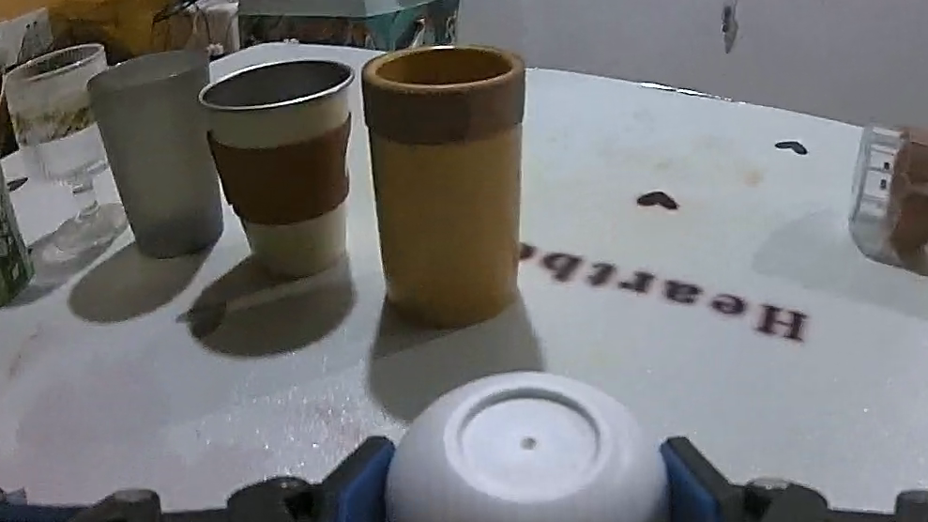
Does a push to the left in the image carry the beige cup @ (281, 119) away from or toward the white cup @ (525, 488)? Return JSON. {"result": "away from"}
With image x growing to the right, if the target is the beige cup @ (281, 119) and the gripper is at the white cup @ (525, 488), is the error (target x minus gripper x) positive or negative? Return JSON. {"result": "negative"}
Scrolling through this picture from its lower end, which of the beige cup @ (281, 119) or the white cup @ (525, 488) do you come across first? Return JSON. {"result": "the white cup"}
If the beige cup @ (281, 119) were perfectly sharp in this shot, would any blur on the white cup @ (525, 488) come from it being behind the focus or in front of the focus? Return JSON. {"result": "in front of the focus"}
In standard image coordinates, where y grows downward, which of the brown cup @ (442, 106) or the white cup @ (525, 488) has the larger y value? Return JSON. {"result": "the white cup"}
Of the statements the brown cup @ (442, 106) is nearer or the white cup @ (525, 488) is nearer, regarding closeness to the lens, which one holds? Return JSON. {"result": "the white cup is nearer"}
